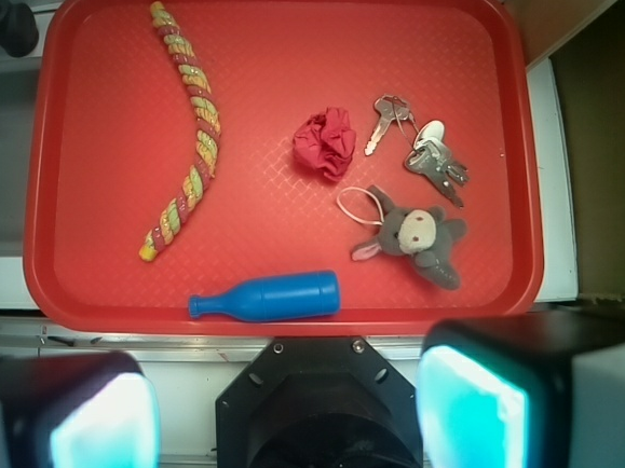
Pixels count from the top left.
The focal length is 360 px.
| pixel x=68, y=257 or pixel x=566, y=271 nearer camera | Pixel x=68, y=257. |
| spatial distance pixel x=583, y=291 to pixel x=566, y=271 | 0.023 metres. |
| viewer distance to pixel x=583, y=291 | 0.306 metres. |
